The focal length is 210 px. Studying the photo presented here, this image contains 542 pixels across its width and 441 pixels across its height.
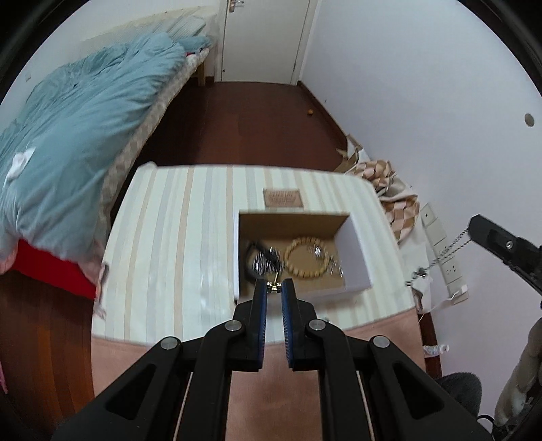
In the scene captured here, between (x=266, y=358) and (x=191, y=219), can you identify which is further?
(x=191, y=219)

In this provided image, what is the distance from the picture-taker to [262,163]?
112.7 cm

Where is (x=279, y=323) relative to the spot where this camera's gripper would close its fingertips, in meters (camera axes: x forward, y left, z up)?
(0.147, -0.011, -0.098)

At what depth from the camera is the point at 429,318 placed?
2.204 feet

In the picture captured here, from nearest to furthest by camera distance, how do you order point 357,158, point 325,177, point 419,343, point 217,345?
point 217,345, point 419,343, point 325,177, point 357,158

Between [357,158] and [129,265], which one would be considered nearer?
[129,265]

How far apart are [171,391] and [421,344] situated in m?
0.420

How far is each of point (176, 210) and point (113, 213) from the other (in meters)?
0.237

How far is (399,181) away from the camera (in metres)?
0.833

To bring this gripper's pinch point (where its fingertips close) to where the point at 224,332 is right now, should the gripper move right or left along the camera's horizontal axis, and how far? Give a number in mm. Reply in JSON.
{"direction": "left", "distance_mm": 19}

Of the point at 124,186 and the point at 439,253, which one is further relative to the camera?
the point at 439,253

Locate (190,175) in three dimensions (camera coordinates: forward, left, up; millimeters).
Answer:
(400, 172, 114)

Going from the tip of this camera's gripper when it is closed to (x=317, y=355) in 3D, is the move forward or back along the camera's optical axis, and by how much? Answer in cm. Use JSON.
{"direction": "back", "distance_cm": 6.4}

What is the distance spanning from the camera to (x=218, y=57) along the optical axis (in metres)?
1.547

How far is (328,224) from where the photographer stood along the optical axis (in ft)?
1.087

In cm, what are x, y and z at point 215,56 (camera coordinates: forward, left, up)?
(153.2, 58.7, 178.9)

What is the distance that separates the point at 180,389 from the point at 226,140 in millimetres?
1331

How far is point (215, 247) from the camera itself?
12.80 inches

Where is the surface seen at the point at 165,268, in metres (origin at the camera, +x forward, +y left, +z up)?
(0.292, 0.167, -0.059)

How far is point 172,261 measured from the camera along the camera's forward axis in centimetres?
30.0

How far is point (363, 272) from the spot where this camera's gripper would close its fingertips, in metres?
0.195

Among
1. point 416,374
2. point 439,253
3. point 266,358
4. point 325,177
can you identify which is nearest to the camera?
point 416,374

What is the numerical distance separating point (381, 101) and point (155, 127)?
1119 millimetres

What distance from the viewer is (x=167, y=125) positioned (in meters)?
1.233

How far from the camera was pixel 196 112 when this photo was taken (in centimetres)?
136.6

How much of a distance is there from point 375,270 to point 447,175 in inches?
25.00

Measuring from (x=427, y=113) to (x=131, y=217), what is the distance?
1.092 meters
